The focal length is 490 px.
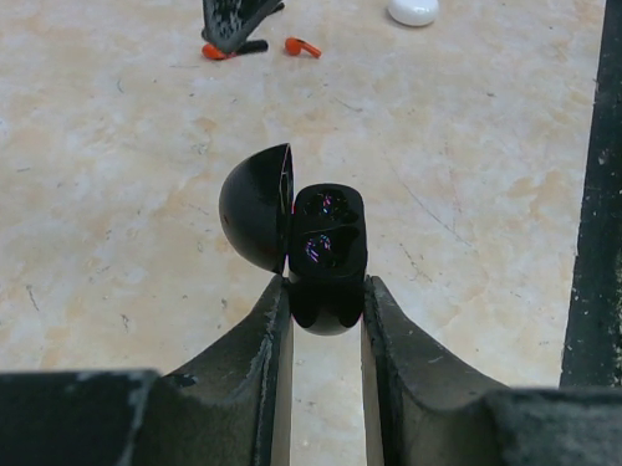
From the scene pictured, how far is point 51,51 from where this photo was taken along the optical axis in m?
0.414

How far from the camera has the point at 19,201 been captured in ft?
1.037

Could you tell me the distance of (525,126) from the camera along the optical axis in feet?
1.268

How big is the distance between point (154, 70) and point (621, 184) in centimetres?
38.5

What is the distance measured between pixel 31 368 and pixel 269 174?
7.99 inches

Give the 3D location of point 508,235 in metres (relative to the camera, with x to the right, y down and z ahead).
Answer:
(0.131, 0.002, 0.319)

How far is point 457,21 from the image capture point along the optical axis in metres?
0.478

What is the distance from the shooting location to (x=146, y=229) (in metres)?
0.308

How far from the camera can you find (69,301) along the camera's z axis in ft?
0.904

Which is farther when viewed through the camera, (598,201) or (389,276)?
(598,201)

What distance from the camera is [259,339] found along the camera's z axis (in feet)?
0.330

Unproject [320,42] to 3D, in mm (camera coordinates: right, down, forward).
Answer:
(9, -174, 442)

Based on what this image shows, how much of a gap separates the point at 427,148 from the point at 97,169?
0.776 ft

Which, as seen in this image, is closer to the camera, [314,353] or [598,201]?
[314,353]

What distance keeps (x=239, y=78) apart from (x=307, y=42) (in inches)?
3.22

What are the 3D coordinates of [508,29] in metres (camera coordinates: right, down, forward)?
(0.197, -0.204, 0.475)

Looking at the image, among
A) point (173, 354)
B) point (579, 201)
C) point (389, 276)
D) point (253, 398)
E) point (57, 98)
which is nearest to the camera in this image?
point (253, 398)

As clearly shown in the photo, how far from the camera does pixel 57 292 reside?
0.913 ft

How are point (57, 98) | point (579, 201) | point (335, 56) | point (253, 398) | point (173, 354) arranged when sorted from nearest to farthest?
point (253, 398)
point (173, 354)
point (579, 201)
point (57, 98)
point (335, 56)

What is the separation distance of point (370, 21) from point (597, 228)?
28.3cm

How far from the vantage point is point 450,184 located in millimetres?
344

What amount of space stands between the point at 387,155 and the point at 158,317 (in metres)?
0.195

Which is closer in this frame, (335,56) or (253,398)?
(253,398)
